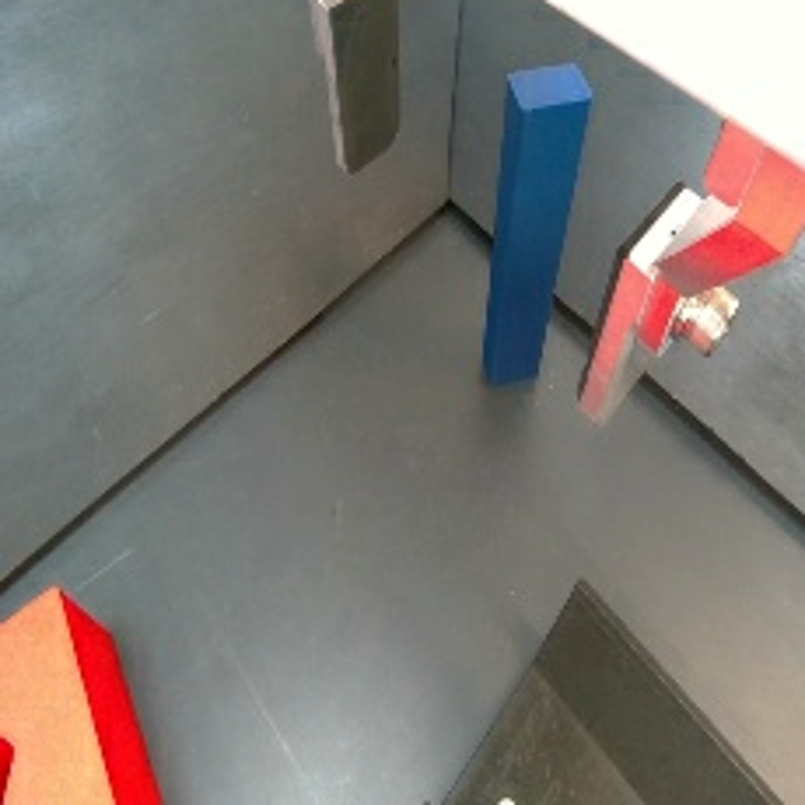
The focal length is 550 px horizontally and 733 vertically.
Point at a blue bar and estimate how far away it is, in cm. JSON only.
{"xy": [547, 110], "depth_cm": 22.5}
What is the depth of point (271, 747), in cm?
25.0
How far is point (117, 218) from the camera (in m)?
0.30
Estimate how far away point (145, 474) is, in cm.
31.2
